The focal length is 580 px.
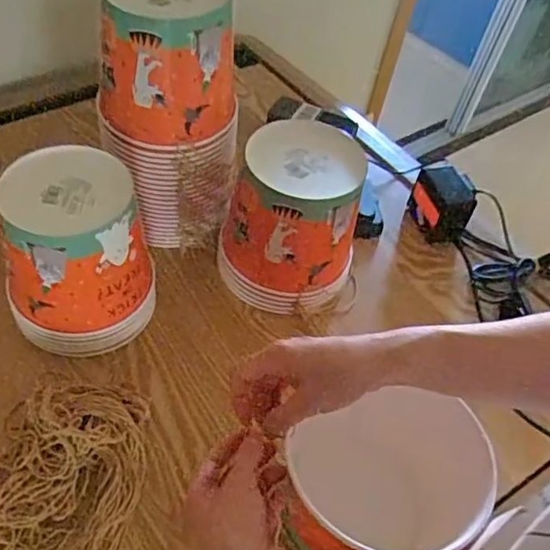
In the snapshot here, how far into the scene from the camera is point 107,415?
1.826 feet

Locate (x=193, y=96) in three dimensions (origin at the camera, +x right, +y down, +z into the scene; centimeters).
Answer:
(-8.5, -18.5, 60.5)

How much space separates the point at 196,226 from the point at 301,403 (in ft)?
1.10

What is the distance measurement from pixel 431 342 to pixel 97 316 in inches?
13.10

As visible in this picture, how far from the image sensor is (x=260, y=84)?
3.301 feet

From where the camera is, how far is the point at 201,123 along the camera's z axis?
61.8 centimetres

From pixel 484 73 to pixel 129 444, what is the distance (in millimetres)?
2106

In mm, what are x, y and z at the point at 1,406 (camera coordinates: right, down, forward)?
(-284, 137, 573)

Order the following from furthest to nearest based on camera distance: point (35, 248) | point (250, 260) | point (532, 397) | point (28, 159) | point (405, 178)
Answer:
point (405, 178)
point (250, 260)
point (28, 159)
point (35, 248)
point (532, 397)

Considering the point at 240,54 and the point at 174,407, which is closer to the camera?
the point at 174,407

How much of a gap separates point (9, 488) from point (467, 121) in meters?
2.15

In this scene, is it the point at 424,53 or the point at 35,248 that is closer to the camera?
the point at 35,248

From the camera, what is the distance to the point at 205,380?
635mm

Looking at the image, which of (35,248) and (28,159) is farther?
(28,159)

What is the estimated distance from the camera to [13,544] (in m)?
0.47

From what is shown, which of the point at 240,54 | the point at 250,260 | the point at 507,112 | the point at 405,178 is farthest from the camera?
the point at 507,112

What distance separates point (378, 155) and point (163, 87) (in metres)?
0.44

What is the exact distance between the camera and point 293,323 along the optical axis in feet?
2.23

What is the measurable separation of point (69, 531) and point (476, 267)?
0.58 metres

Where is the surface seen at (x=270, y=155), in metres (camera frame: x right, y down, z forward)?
(-0.006, -0.127, 0.624)

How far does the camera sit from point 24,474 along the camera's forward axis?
502 mm

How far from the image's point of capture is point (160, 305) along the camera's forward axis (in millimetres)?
682

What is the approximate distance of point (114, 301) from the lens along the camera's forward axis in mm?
586
